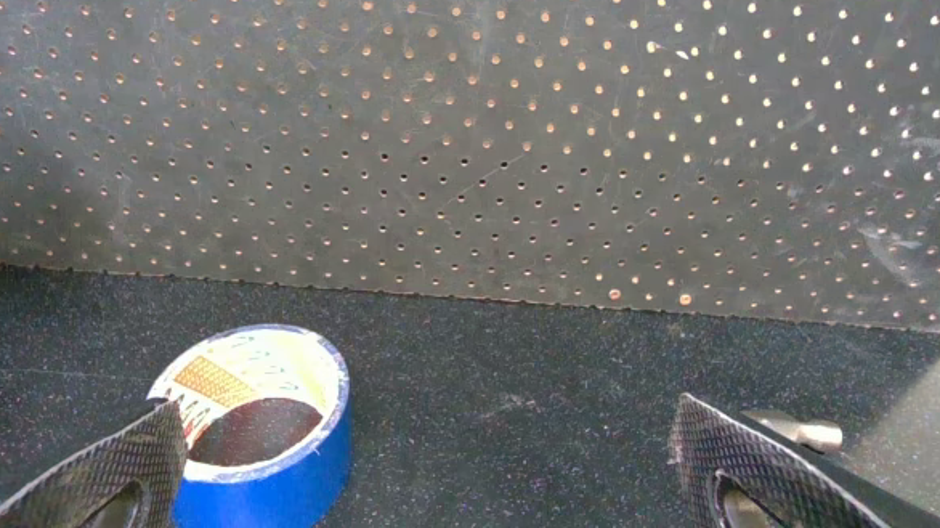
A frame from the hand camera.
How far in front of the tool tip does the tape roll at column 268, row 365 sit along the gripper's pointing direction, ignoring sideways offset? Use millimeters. 141 millimeters
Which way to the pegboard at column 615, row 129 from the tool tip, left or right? Right
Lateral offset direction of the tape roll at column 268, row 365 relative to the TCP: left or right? Left
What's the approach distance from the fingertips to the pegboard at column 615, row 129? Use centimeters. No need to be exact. 25 centimeters
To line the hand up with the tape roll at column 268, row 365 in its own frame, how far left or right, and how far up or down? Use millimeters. Left by 88 millimeters / down by 116 millimeters
